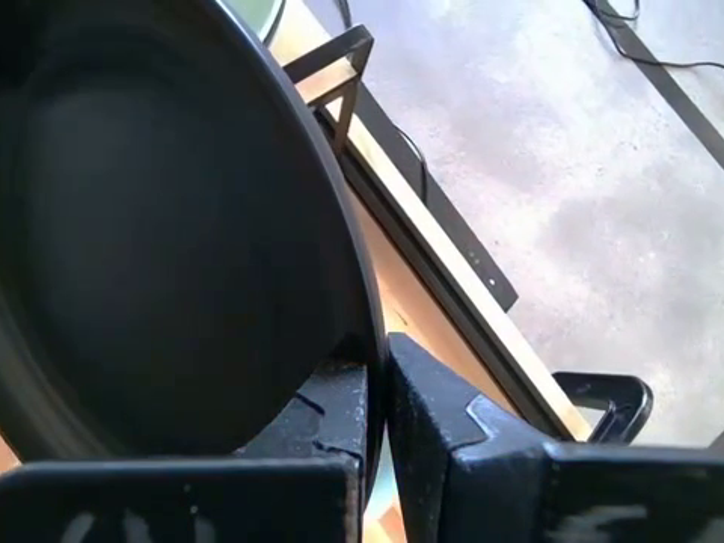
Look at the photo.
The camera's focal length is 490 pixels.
Q1. Give me the range from the camera to the spot at (171, 136). I need it in millimetres. A rough figure will do. Write numbers in words.
A1. one hundred twenty-eight millimetres

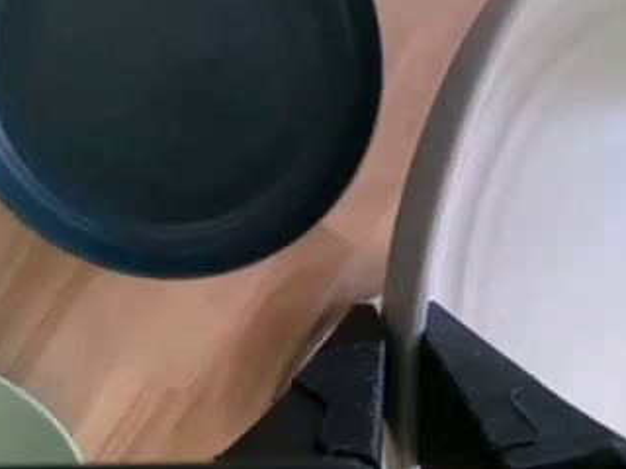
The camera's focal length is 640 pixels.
Q2. Give me the range from the camera to the spot at (458, 432). I need it in millimetres. A rough figure will do. Write numbers in words.
A2. seventy-one millimetres

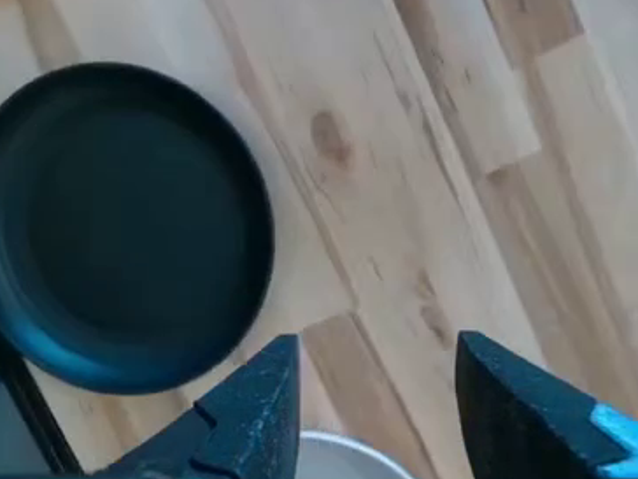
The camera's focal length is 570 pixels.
Q3. Give me the range from the camera to the spot at (544, 334). I need it in millimetres. A rough figure will do. Write numbers in words.
A3. three hundred thirty-seven millimetres

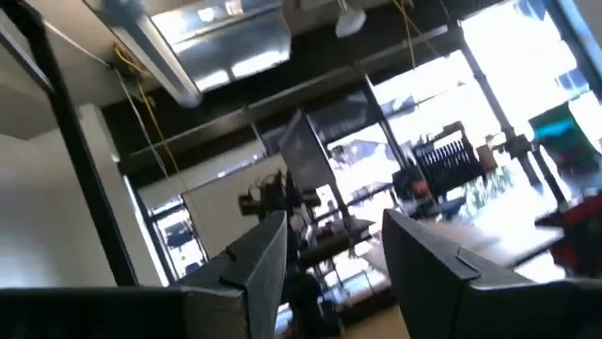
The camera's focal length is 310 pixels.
Q4. Give me the range from the camera to the spot at (349, 16). I need it in millimetres. A rough figure will do. Write numbers in words.
A4. three thousand twenty-six millimetres

